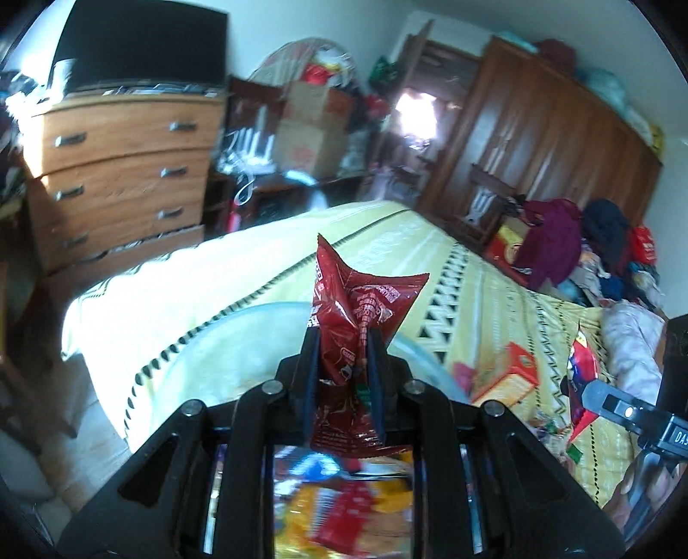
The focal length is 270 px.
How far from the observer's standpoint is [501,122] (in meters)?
1.524

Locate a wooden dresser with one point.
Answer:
[116, 171]

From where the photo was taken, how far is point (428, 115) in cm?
203.4

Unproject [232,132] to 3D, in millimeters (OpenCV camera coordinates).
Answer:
(-572, -760, 1185)

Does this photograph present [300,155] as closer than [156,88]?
No

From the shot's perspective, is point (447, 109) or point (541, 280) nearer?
point (541, 280)

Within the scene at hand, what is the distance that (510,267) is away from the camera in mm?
1504

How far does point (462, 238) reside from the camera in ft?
6.078

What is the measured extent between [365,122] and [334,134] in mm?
652

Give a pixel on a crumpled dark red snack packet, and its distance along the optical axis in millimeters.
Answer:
(359,309), 113 millimeters

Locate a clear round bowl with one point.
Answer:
[240,326]

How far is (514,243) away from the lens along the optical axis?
147.7 cm

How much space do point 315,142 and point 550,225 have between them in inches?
61.40

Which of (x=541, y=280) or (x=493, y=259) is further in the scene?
(x=493, y=259)

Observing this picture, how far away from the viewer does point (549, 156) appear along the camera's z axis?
141.6 centimetres

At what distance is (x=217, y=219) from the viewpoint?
1.293m

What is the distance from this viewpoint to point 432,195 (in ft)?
6.567

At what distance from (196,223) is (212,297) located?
2.649 feet

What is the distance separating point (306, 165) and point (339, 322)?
149.7 centimetres

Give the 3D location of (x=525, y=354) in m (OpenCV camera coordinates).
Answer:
(0.320, 0.139, 0.359)
